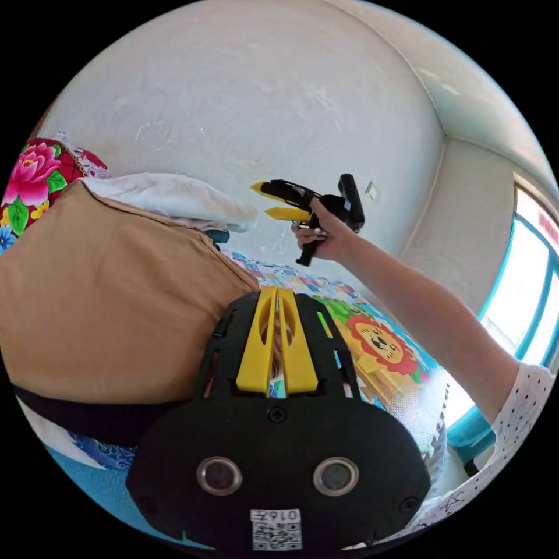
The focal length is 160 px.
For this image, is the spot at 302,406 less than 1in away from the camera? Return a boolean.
false
